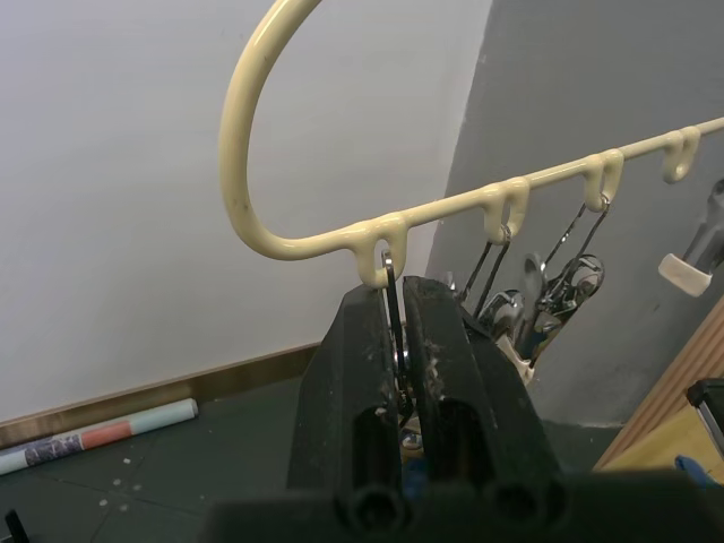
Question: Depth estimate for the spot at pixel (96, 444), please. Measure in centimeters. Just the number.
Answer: 93.4

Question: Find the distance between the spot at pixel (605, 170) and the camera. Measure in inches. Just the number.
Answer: 5.6

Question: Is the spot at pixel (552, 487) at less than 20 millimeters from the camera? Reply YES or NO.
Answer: NO.

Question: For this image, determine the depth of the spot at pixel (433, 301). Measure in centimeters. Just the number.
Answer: 8.4

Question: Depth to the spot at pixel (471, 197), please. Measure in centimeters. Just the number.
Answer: 12.3

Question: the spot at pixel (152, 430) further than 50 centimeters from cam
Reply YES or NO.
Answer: YES.

